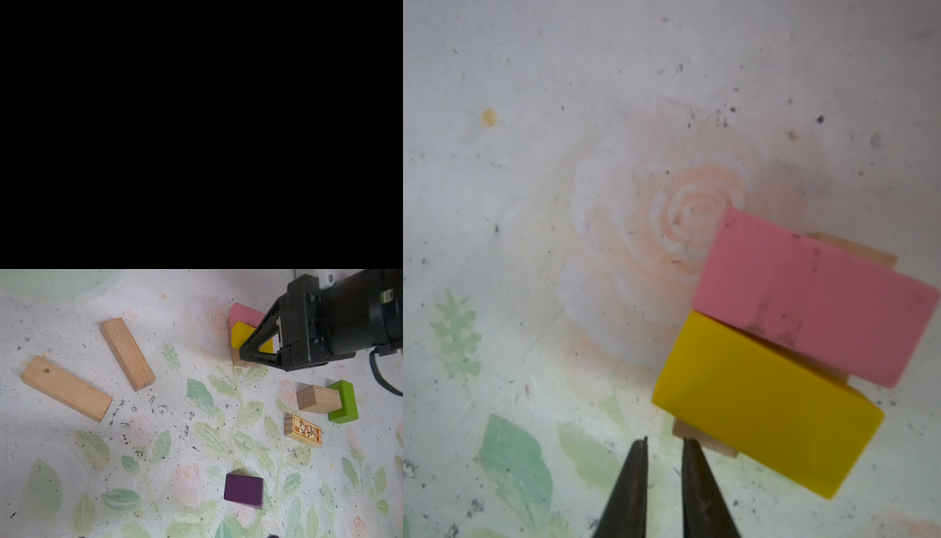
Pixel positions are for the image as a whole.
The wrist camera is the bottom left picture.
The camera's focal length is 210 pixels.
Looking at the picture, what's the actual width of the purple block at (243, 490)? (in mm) about 43 mm
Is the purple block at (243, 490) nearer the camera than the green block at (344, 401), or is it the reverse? the purple block
